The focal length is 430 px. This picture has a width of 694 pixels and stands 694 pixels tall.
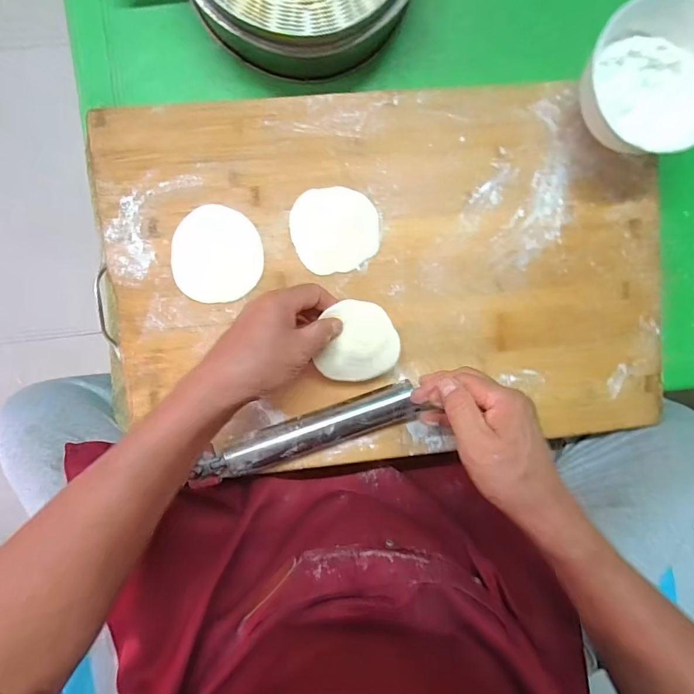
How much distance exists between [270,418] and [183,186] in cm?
25.5

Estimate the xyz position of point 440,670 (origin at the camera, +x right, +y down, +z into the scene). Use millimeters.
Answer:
(64, 222, 292)

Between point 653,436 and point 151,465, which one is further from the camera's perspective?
point 653,436

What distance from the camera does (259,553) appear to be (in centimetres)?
46.2

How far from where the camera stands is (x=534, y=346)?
473 mm

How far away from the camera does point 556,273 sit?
46.6 centimetres

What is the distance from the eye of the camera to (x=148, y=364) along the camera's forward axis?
44.2 cm

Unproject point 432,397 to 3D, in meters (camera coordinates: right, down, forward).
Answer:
(0.075, 0.044, 0.377)

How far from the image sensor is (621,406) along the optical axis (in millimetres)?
479

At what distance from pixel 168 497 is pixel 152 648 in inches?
6.94

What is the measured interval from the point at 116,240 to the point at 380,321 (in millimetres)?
279

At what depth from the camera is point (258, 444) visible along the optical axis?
42.1 cm

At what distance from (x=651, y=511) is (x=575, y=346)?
189mm

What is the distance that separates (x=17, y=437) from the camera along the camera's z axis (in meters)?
0.426

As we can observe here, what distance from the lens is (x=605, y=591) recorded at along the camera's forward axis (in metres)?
0.298

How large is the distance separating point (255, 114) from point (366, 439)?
14.00 inches

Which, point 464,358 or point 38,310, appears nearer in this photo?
point 464,358

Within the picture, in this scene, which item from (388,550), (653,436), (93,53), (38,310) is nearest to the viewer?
(388,550)

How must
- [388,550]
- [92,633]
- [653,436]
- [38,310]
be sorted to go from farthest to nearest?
[38,310]
[653,436]
[388,550]
[92,633]

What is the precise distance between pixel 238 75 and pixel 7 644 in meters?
0.512

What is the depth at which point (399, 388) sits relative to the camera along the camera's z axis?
43.5 cm

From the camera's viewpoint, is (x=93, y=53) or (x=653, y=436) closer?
(x=93, y=53)

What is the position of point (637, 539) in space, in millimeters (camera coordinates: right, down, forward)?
(309, 205, 453)
